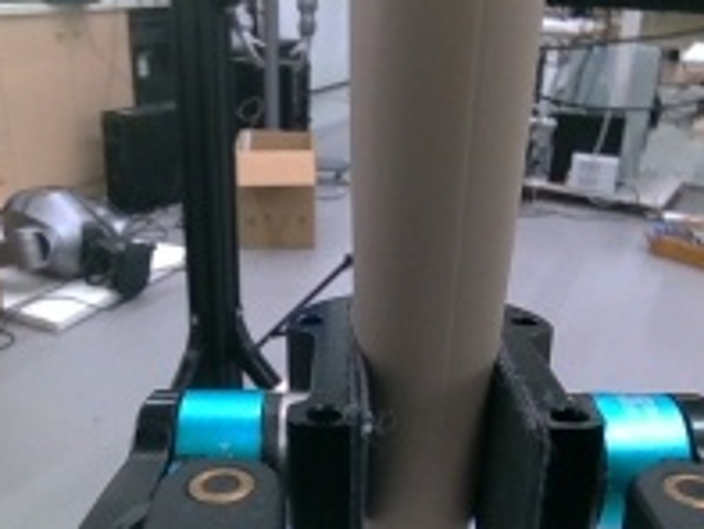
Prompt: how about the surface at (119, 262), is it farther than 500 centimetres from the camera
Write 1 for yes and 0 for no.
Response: 0

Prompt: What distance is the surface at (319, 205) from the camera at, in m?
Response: Looks like 3.338 metres.

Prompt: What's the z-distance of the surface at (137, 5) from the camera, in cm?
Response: Looks like 342.1 centimetres.

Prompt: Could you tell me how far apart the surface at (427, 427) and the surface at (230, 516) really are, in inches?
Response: Just about 1.2 inches.

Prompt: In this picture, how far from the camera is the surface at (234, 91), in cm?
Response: Its depth is about 144.0 centimetres.

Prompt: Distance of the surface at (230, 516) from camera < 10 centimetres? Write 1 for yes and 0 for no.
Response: 1

